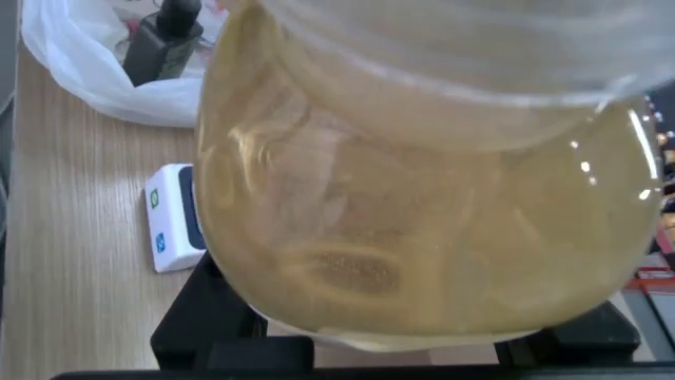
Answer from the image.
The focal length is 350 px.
The distance from the camera to the scanner at (173,215) is 31 cm.
The range from the camera to the spot at (65,216) is 30 cm.
The segment joining the spot at (45,141) and the scanner at (173,215) has a length of 14 cm.
The distance separating the spot at (46,111) and the spot at (41,42) is roughly 7 cm.
